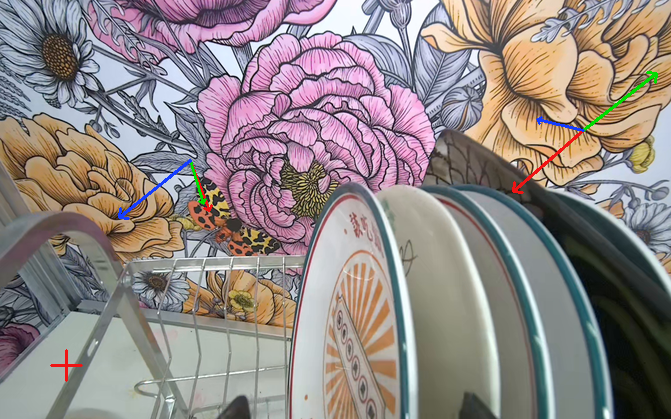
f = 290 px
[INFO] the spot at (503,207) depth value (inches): 5.4
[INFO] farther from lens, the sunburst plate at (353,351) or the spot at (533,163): spot at (533,163)
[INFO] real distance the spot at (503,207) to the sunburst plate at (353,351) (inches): 3.8
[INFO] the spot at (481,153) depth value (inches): 6.5
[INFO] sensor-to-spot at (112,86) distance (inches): 16.5
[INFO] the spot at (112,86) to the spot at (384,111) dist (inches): 13.8
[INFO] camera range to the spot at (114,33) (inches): 15.2
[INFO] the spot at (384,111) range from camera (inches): 15.4
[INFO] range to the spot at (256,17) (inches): 14.2
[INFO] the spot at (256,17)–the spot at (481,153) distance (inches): 12.2
